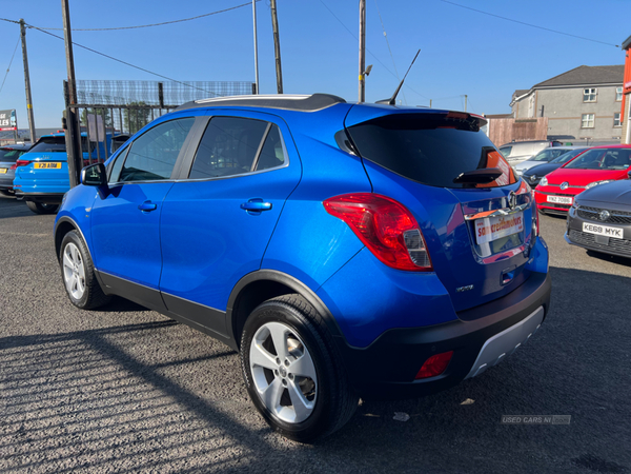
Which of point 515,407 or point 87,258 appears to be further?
point 87,258

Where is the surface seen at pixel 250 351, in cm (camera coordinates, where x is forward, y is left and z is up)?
(258, 35, -62)

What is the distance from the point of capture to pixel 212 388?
2.99m

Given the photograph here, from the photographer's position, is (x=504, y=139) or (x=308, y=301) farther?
(x=504, y=139)

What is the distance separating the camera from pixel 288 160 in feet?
8.13

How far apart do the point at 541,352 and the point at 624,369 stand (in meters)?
0.52

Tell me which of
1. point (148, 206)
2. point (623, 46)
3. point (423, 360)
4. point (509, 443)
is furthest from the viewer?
point (623, 46)

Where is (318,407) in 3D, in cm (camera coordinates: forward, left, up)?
(224, -1, -81)

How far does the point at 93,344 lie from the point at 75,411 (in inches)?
39.3

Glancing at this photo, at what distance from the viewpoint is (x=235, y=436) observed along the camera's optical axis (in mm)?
2490

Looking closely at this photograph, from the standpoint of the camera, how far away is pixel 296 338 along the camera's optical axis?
93.8 inches

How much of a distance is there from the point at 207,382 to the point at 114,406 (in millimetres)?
563

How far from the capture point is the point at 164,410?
2.74 meters

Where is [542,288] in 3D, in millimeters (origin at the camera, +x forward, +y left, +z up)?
(2709, -1301, -293)

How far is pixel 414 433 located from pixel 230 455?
3.18 ft

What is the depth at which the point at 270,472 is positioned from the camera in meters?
2.21

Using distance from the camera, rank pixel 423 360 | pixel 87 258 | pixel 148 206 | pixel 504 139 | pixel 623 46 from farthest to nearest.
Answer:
pixel 504 139, pixel 623 46, pixel 87 258, pixel 148 206, pixel 423 360

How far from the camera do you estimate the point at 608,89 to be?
46.7 meters

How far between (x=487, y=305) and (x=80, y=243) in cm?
342

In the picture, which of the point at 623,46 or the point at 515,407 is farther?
the point at 623,46

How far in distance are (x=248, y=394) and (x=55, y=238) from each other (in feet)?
10.0

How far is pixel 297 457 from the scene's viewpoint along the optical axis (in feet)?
7.63

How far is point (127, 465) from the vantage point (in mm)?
2258
